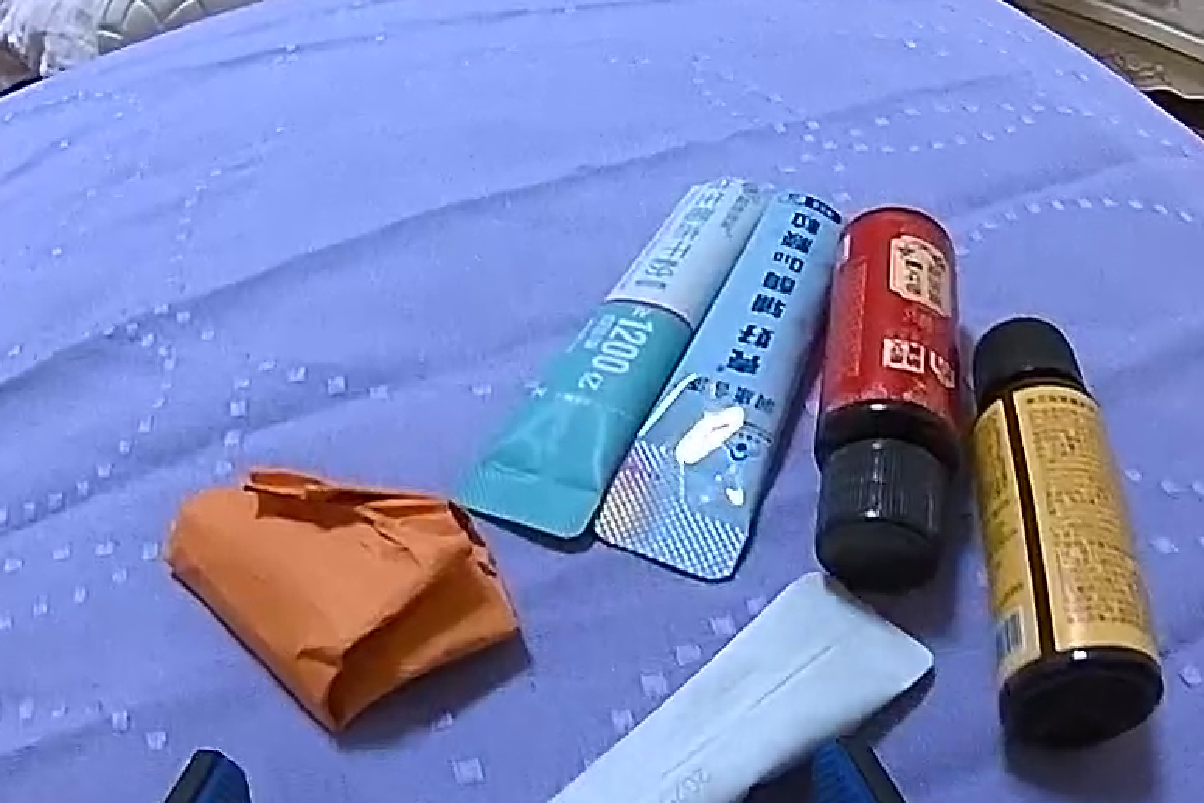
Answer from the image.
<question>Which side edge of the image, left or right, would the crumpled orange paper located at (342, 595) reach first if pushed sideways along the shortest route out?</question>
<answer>left</answer>
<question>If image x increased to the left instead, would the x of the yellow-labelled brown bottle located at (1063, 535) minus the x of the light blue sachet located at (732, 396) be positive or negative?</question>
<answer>negative</answer>
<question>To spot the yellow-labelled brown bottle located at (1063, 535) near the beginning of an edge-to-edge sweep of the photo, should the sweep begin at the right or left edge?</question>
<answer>right</answer>
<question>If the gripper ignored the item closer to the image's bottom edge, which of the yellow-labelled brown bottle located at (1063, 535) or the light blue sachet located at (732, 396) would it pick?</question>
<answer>the light blue sachet</answer>
